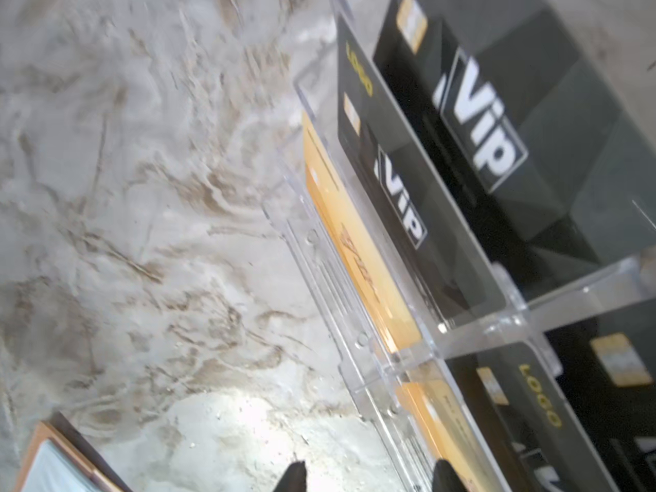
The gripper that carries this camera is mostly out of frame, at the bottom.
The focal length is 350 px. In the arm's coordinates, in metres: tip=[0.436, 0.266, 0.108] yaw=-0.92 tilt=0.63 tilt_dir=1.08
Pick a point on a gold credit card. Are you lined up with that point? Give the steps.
Gold credit card: at (374, 284)
Spot straight below the gripper: (417, 412)
Gap right in the image ≈ -0.010 m
Gap up in the image ≈ 0.054 m
Image right, in the arm's axes = (cos(yaw), sin(yaw)) = (cos(-0.92), sin(-0.92)) = (0.606, -0.796)
Image up, in the arm's axes = (-sin(yaw), cos(yaw)) = (0.796, 0.606)
Move = gap right * image right + gap up * image up = -0.010 * (0.606, -0.796) + 0.054 * (0.796, 0.606) = (0.037, 0.041) m
New position = tip + move = (0.436, 0.266) + (0.037, 0.041) = (0.473, 0.307) m
Distance to move = sqrt(0.037^2 + 0.041^2) = 0.055 m
Lined up (within 0.02 m)? 0.055 >= 0.02, so no
